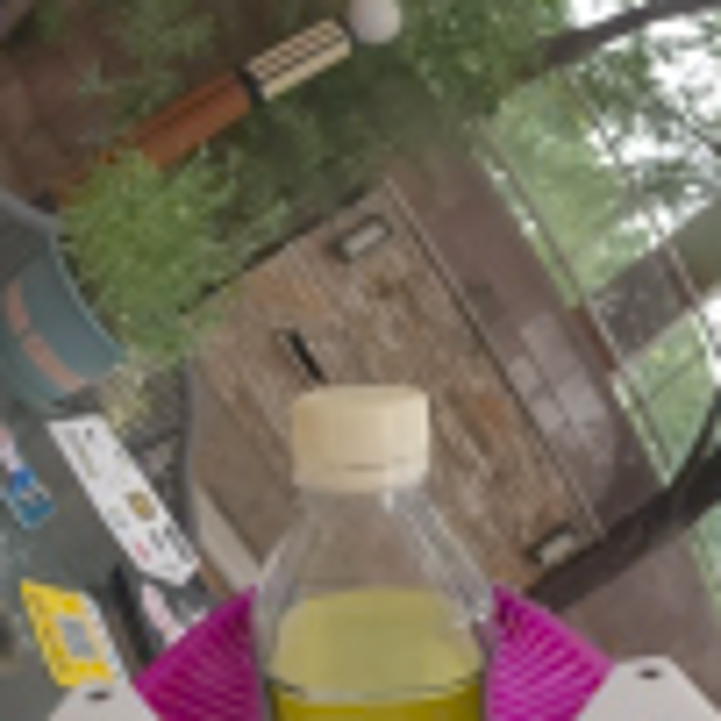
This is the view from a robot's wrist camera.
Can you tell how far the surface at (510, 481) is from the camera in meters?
roughly 3.56m

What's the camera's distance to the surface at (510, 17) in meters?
roughly 2.89m

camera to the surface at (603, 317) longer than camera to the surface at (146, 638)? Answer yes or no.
yes

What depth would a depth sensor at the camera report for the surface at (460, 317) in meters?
roughly 3.39m

